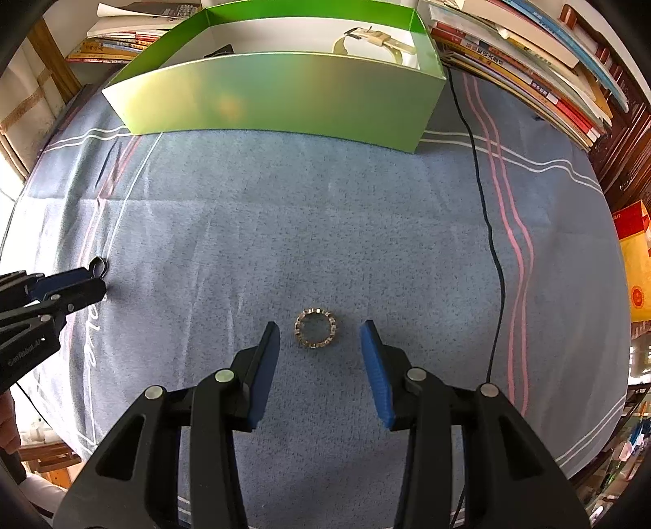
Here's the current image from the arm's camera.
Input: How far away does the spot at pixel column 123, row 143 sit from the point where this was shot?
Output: Relative to the camera, the spot at pixel column 123, row 143 sits at a depth of 0.183 meters.
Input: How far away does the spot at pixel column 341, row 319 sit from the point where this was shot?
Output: Relative to the camera, the spot at pixel column 341, row 319 sits at a depth of 0.136 meters.
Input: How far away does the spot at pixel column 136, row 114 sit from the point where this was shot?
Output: Relative to the camera, the spot at pixel column 136, row 114 sits at a depth of 0.152 meters.
